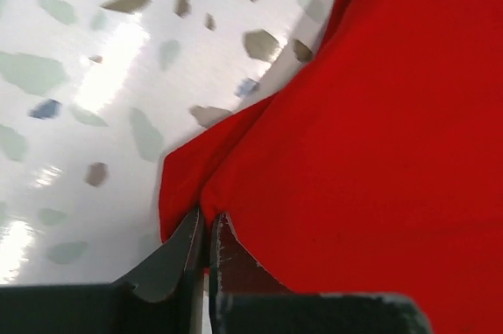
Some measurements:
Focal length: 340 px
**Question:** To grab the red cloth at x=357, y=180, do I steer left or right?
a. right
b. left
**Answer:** a.

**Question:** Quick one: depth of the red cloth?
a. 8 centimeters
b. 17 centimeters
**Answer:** b.

